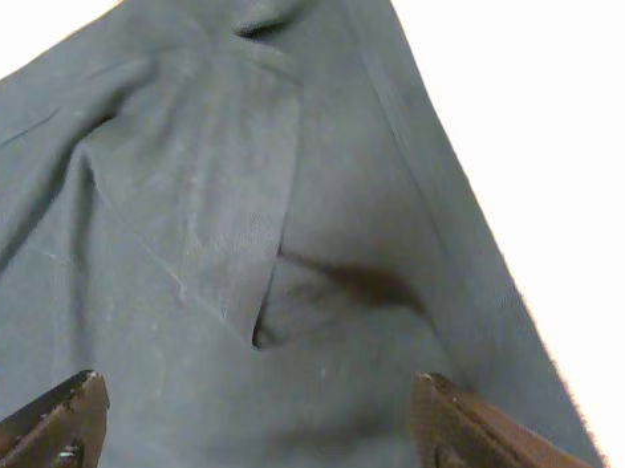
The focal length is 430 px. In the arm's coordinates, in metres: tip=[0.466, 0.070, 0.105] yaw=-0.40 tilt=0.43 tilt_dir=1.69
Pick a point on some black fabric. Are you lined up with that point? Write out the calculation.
Black fabric: at (179, 219)
Spot straight below the gripper: (311, 298)
Gap right in the image ≈ -0.067 m
Gap up in the image ≈ 0.037 m
Image right, in the arm's axes = (cos(yaw), sin(yaw)) = (cos(-0.40), sin(-0.40)) = (0.921, -0.389)
Image up, in the arm's axes = (-sin(yaw), cos(yaw)) = (0.389, 0.921)
Move = gap right × image right + gap up × image up = -0.067 × (0.921, -0.389) + 0.037 × (0.389, 0.921) = (-0.047, 0.060) m
Target = tip + move = (0.466, 0.070) + (-0.047, 0.060) = (0.419, 0.130) m
Distance to move = √((-0.047)² + 0.060²) = 0.076 m
Lined up (within 0.02 m)? 0.076 ≥ 0.02, so no
